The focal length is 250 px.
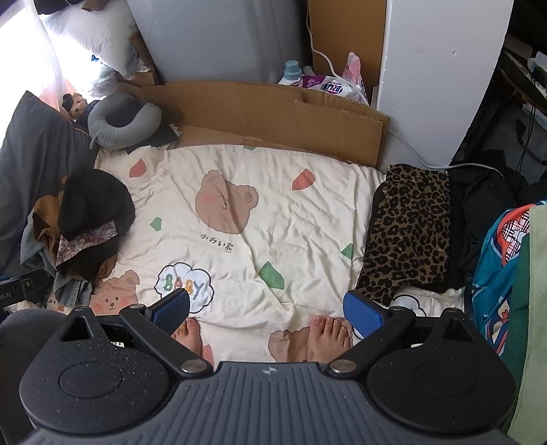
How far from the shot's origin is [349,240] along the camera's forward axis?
605mm

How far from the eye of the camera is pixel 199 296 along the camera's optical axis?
0.599m

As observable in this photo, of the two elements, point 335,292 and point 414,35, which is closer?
point 414,35

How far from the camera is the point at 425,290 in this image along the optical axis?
518mm

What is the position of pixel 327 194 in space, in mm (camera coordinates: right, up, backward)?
(147, 99, -670)

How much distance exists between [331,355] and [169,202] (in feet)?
2.021

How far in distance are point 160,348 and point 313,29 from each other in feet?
3.034

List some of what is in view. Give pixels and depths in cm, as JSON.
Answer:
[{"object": "sheet", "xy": [259, 191], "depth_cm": 71.1}, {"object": "leopard garment", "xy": [410, 229], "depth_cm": 52.1}]

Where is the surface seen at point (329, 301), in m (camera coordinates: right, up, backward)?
(0.129, -0.157, -0.551)

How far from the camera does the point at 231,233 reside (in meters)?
0.665

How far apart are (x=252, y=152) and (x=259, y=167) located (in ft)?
0.229

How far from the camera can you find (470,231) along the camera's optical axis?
0.517 m

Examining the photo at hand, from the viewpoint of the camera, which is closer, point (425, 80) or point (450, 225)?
point (425, 80)

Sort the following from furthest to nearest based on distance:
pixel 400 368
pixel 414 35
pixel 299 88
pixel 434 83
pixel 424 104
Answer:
pixel 299 88
pixel 424 104
pixel 434 83
pixel 414 35
pixel 400 368

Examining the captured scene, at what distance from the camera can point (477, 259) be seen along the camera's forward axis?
1.458 ft

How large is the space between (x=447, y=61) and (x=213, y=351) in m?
0.809

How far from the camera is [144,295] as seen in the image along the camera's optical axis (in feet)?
2.025

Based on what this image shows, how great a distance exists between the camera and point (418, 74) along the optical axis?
15.53 inches
